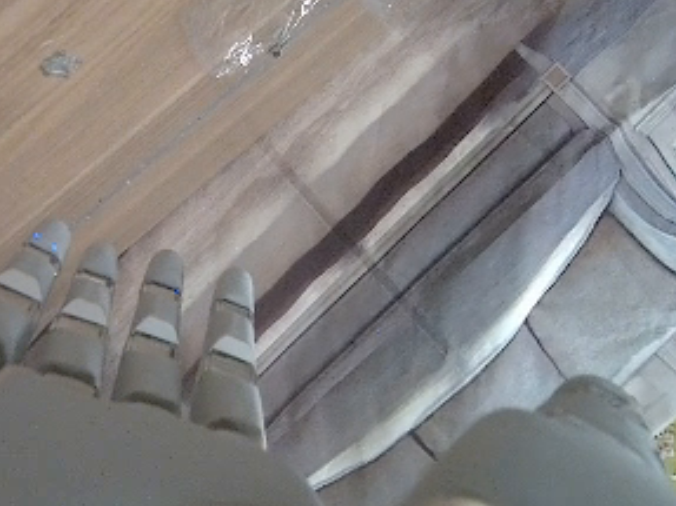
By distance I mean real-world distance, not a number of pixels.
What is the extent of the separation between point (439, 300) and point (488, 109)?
0.23 meters

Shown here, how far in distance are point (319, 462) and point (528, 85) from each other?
0.51m

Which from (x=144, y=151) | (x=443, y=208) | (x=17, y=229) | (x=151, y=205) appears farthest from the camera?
(x=443, y=208)

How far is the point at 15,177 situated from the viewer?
9.90 inches

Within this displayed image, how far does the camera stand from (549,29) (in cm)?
76.5

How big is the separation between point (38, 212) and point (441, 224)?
51.2 cm

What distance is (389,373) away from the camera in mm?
695

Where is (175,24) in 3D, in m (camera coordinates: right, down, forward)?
(-0.084, -0.110, 0.264)

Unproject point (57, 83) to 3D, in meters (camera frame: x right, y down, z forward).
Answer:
(-0.126, -0.072, 0.217)

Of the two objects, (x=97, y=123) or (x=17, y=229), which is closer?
(x=97, y=123)

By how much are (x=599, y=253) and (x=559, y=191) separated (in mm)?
92

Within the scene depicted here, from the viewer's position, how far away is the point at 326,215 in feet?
2.31

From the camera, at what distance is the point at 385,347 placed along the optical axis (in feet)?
2.29

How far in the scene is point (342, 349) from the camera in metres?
0.69

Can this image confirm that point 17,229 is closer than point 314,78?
Yes

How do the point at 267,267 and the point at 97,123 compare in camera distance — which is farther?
the point at 267,267

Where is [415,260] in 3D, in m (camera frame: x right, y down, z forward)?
(0.088, 0.010, 0.712)

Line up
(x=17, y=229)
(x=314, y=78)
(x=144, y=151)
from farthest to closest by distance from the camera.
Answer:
(x=314, y=78)
(x=144, y=151)
(x=17, y=229)

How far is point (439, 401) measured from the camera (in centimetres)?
69.2

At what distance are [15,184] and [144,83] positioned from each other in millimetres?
92

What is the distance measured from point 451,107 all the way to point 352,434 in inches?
15.98

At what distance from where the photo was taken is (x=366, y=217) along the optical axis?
28.06 inches

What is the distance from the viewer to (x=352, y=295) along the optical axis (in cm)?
70.1
